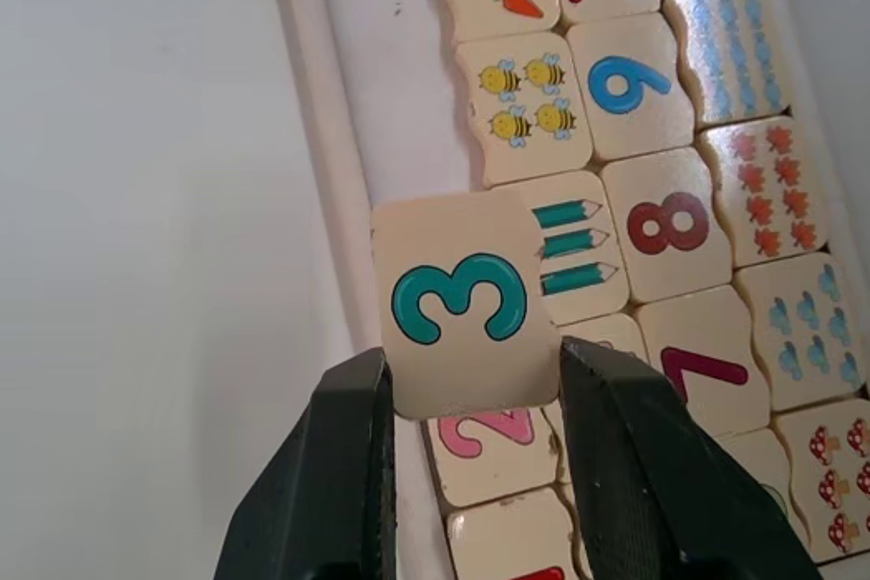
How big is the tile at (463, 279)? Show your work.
Real span ~ 3.3 cm
Opposite edges: (453, 196), (480, 412)
Span in pixels = sqrt((480 - 453)**2 + (412 - 196)**2) = 218 px
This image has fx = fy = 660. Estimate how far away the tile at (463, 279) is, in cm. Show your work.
Depth = focal length * real span / span in pixels = 660 * 3.3 / 218 = 10.0 cm
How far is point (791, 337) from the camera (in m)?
0.161
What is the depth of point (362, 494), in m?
0.066
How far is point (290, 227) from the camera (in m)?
0.152
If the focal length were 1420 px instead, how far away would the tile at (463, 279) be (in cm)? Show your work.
Depth = focal length * real span / span in pixels = 1420 * 3.3 / 218 = 21.5 cm
